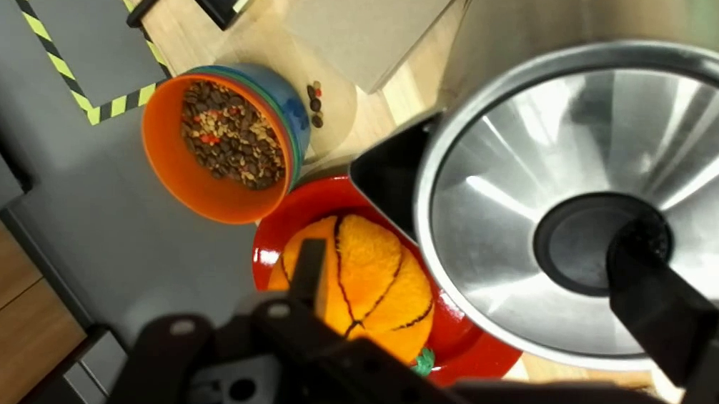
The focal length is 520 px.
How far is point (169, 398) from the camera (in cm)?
8.6
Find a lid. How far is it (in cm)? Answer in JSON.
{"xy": [609, 146], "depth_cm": 14.5}
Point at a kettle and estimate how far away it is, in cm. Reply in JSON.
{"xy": [622, 114], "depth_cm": 14.0}
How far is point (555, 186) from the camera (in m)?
0.155
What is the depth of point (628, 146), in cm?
14.3
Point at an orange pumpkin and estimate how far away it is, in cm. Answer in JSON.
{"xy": [377, 286], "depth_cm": 38.8}
